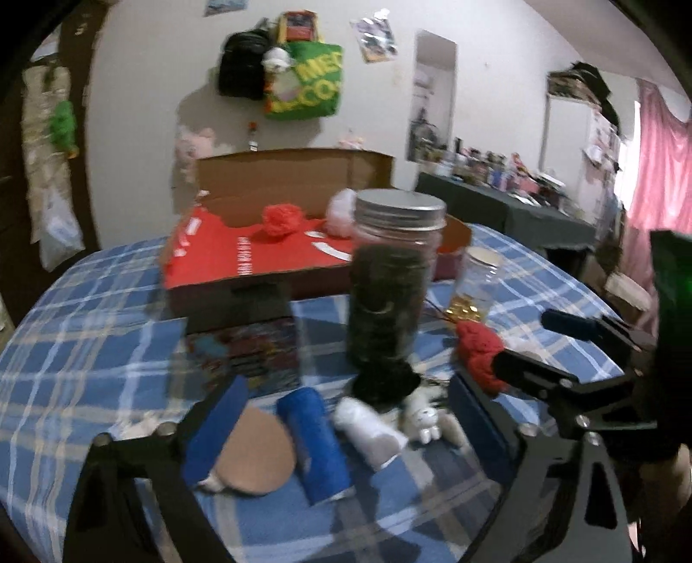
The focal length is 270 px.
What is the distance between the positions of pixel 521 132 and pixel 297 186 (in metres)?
1.976

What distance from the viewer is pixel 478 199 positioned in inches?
38.76

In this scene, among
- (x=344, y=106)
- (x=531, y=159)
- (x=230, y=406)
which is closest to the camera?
(x=230, y=406)

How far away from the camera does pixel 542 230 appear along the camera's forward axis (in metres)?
0.978

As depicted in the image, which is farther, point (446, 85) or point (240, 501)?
point (446, 85)

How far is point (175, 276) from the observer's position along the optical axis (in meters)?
0.234

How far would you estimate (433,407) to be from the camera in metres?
0.161

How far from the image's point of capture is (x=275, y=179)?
1.395 feet

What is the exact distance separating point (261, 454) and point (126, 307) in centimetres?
25.4

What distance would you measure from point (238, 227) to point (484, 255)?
16.07 inches

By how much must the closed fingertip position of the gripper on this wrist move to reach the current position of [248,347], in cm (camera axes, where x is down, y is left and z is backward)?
(-0.7, 5.7, -1.7)

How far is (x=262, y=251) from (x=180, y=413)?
0.262 metres

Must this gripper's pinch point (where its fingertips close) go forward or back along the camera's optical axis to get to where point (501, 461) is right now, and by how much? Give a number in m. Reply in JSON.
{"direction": "back", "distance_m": 0.075}

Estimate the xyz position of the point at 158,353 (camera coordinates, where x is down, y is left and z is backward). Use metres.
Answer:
(0.046, 0.165, -0.186)

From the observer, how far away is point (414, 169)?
4.468 ft

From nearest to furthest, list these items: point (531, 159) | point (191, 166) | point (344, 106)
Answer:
point (191, 166)
point (344, 106)
point (531, 159)

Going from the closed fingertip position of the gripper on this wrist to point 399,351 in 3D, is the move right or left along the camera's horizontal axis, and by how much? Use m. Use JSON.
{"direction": "right", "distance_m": 0.040}

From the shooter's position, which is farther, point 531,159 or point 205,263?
point 531,159

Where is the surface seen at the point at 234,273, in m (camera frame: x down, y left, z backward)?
(-0.033, 0.138, -0.305)

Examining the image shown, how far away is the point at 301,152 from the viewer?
0.415 meters

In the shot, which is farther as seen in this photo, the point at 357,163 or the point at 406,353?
the point at 357,163

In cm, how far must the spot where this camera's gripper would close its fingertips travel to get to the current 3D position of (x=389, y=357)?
6.9

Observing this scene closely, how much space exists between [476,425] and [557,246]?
1540 mm

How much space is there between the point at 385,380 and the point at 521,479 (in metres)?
0.117

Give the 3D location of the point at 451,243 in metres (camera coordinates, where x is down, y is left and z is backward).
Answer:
(-0.080, -0.145, -0.342)

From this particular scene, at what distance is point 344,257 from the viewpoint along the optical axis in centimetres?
36.0

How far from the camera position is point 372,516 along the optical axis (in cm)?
10.8
